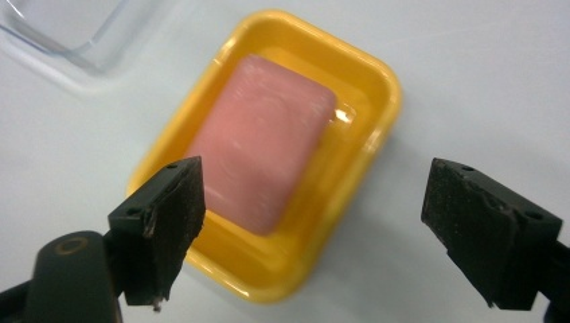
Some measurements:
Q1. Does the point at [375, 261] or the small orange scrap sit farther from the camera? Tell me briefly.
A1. I can't spot any small orange scrap.

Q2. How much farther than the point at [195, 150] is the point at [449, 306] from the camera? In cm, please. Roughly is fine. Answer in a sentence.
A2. Along the optical axis, the point at [449, 306] is offset behind the point at [195, 150] by 2 cm.

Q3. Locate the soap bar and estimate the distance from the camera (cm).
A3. [260, 172], 13 cm

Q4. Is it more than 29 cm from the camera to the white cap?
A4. I can't spot any white cap.

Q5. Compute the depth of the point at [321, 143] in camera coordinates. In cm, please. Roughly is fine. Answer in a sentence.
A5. The distance from the camera to the point at [321, 143] is 17 cm.

